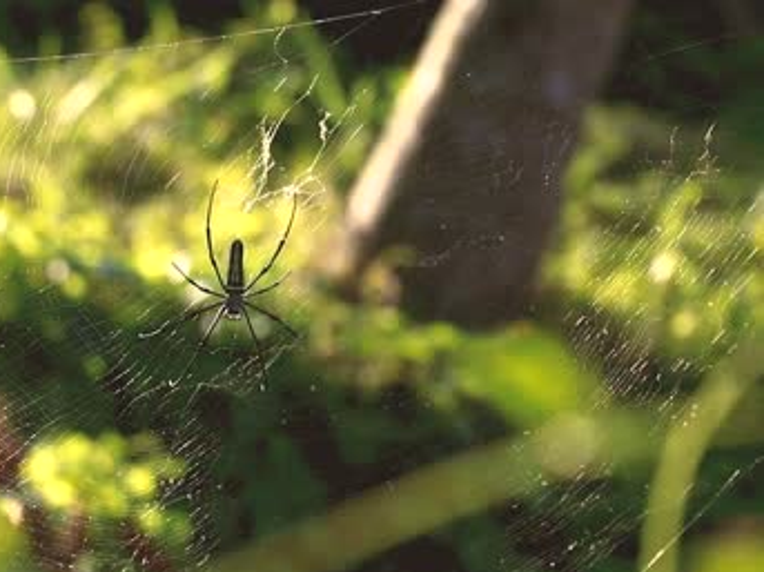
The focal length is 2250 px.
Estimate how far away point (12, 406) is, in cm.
132.3
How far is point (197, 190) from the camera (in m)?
1.403
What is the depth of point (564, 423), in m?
1.230
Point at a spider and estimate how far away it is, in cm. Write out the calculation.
Position in the image: (232, 292)
Edge pixels: (177, 383), (295, 192)
Span in the image = sqrt((295 - 177)**2 + (383 - 192)**2) = 225 px
True span ~ 13.0 cm
Distance from the camera = focal length * true span / span in the image = 2250 * 13.0 / 225 = 130.0 cm
